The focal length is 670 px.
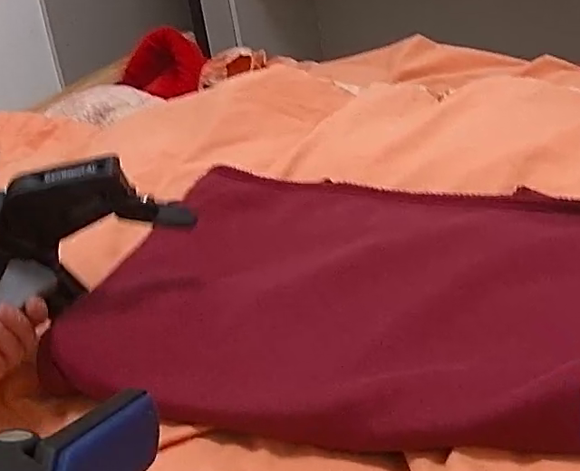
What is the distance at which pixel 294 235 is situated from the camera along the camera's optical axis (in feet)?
1.70

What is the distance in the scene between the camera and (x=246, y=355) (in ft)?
1.33

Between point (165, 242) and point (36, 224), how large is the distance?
0.434 feet

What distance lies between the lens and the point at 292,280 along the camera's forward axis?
456mm

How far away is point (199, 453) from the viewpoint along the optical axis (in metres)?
0.36

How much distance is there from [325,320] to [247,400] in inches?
3.22

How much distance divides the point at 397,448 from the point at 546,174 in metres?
0.33

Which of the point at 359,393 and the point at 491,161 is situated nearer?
the point at 359,393

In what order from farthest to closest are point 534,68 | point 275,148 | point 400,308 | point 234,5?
point 234,5
point 534,68
point 275,148
point 400,308

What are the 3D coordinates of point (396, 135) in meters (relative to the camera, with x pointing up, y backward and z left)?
(0.101, -0.661, -0.106)

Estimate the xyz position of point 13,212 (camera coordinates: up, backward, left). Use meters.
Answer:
(0.016, -0.427, 0.189)

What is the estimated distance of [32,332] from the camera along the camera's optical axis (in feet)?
1.43

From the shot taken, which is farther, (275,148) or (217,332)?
(275,148)

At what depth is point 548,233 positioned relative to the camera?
1.424 feet

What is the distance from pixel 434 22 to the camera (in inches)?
88.89

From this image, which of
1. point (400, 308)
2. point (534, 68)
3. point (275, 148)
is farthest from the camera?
point (534, 68)

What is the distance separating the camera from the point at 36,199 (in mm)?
426

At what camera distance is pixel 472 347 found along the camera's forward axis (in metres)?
0.35

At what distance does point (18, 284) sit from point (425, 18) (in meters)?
2.11

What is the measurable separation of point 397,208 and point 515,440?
0.27 meters

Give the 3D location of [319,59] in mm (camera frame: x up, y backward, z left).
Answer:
(671, -2493, -103)

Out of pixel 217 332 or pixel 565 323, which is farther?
pixel 217 332

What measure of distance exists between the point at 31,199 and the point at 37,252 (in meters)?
0.04
